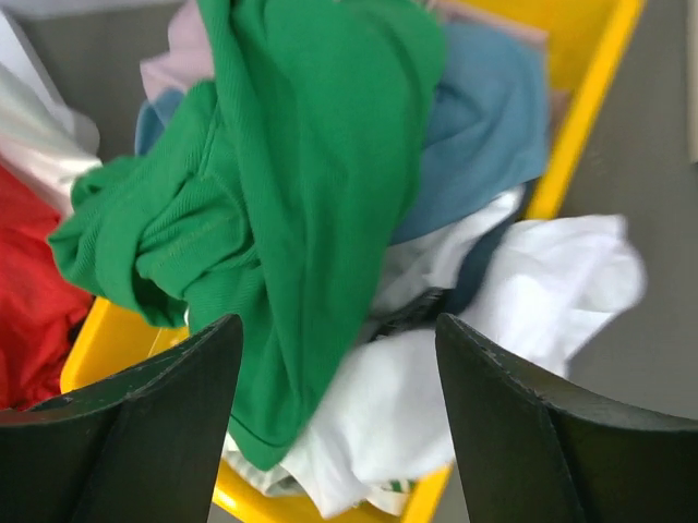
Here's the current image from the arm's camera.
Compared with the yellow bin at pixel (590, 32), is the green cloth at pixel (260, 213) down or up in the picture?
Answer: Down
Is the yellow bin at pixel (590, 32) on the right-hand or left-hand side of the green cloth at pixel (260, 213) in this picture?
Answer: Right
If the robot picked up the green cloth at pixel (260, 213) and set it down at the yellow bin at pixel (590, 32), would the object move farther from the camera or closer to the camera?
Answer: Farther
